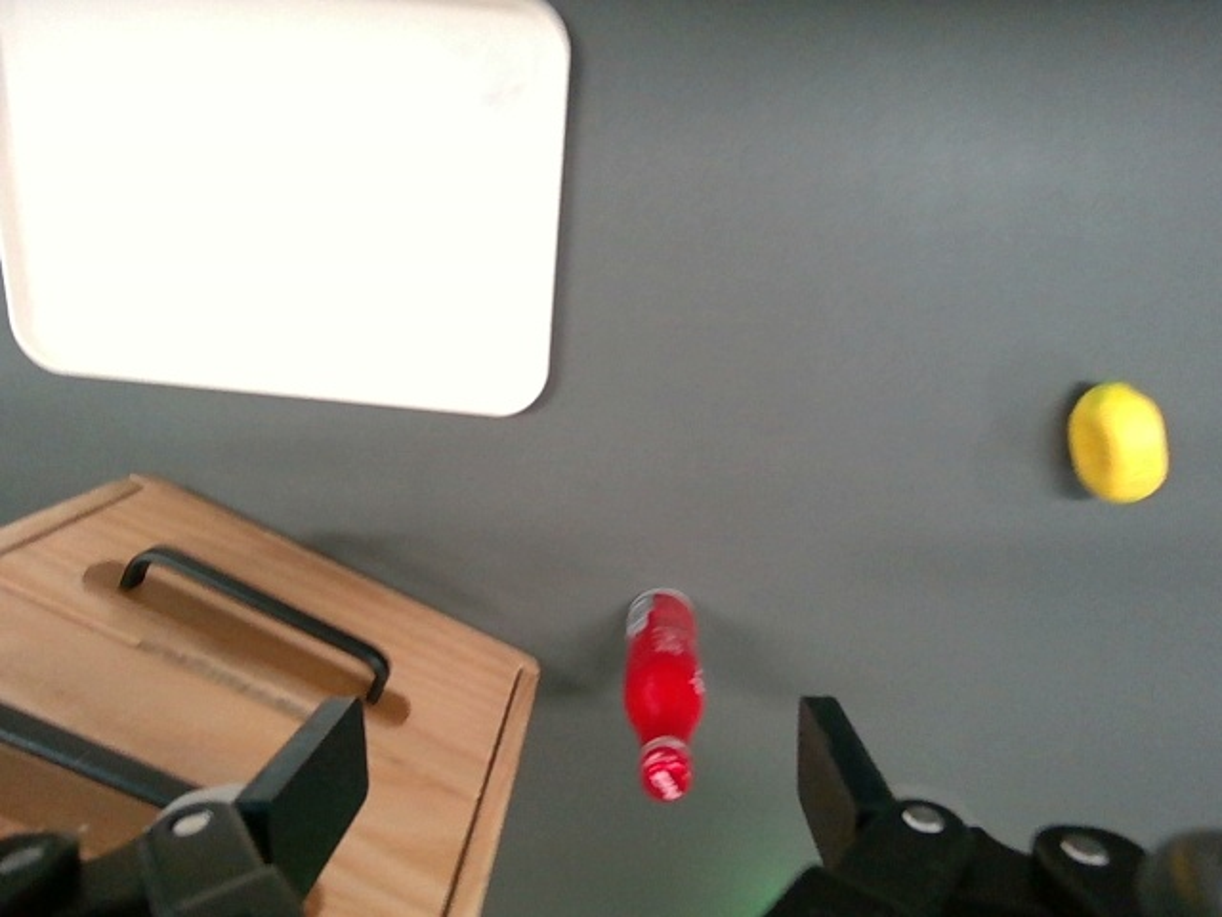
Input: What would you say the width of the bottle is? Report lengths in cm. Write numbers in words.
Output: five centimetres
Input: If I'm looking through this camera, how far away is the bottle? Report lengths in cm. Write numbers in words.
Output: forty-six centimetres
